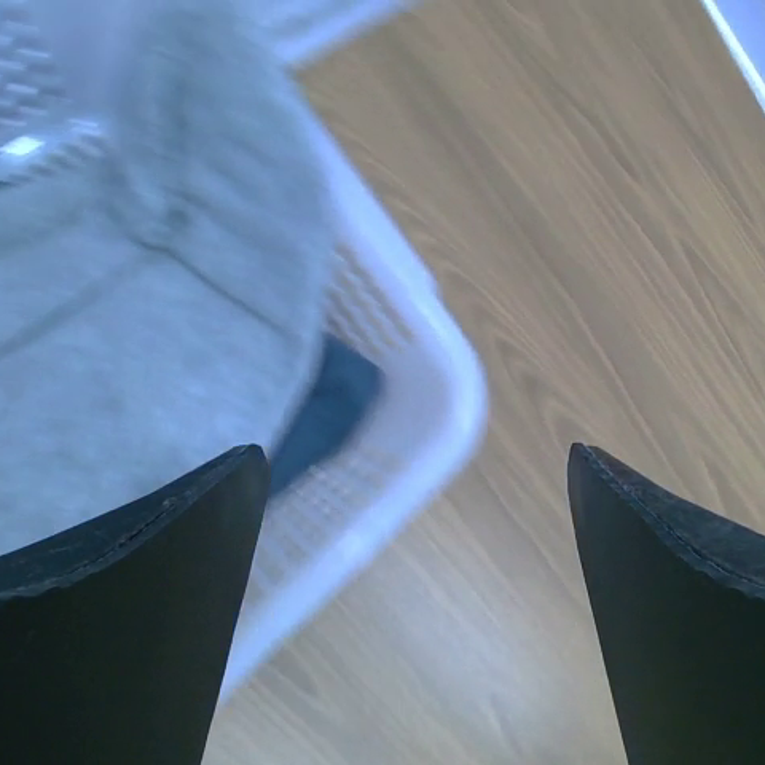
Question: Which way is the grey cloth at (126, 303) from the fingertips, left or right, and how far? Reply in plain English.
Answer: 124 millimetres left.

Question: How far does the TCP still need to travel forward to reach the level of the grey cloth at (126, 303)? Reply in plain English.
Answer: Something like 109 millimetres.

